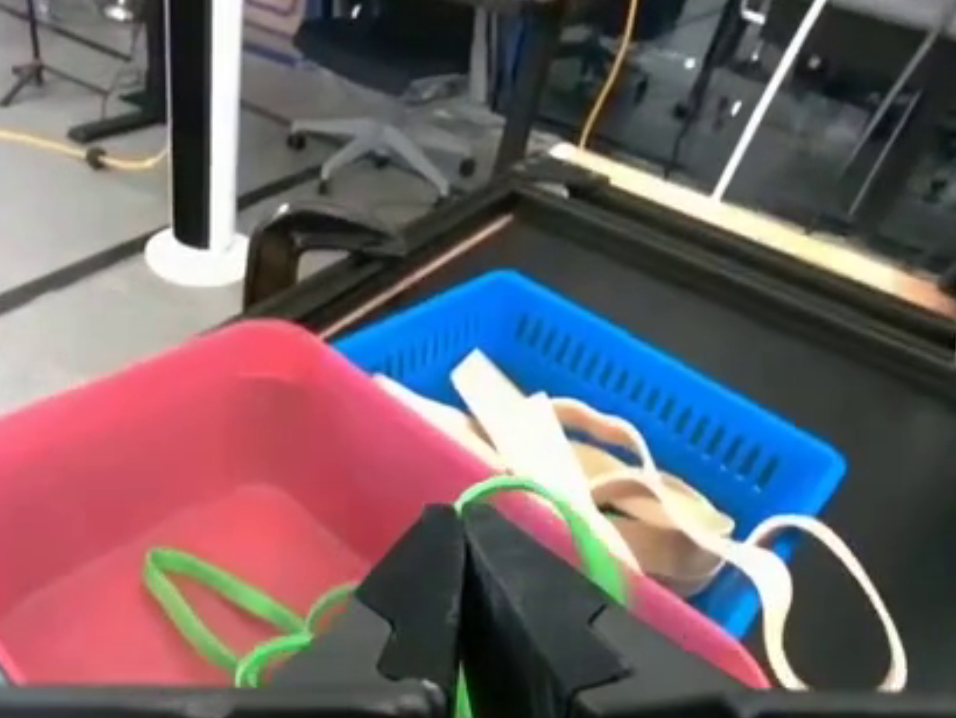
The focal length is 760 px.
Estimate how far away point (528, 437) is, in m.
0.27
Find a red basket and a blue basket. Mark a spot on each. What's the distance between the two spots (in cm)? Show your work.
Red basket: pixel (236, 455), depth: about 26.8 cm
Blue basket: pixel (761, 467), depth: about 27.5 cm
Difference in the image plane: about 19.0 cm
Depth difference = 27.5 - 26.8 = 0.7 cm
Straight-line distance = sqrt(difference in the image plane^2 + depth difference^2) = sqrt(19.0^2 + 0.7^2) = 19.0 cm
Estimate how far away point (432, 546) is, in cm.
8.7
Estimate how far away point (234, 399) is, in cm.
25.4
